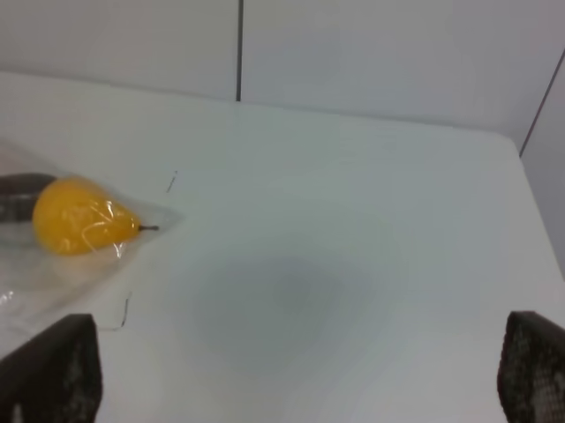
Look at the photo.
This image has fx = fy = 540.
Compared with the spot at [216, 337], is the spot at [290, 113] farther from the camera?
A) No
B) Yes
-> B) Yes
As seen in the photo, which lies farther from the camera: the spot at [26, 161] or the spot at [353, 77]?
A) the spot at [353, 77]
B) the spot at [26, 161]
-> A) the spot at [353, 77]
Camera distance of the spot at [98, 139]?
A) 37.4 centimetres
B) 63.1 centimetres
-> B) 63.1 centimetres
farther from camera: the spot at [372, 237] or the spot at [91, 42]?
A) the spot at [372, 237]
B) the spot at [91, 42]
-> B) the spot at [91, 42]
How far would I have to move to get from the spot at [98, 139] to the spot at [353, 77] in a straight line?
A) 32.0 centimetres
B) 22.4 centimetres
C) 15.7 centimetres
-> A) 32.0 centimetres
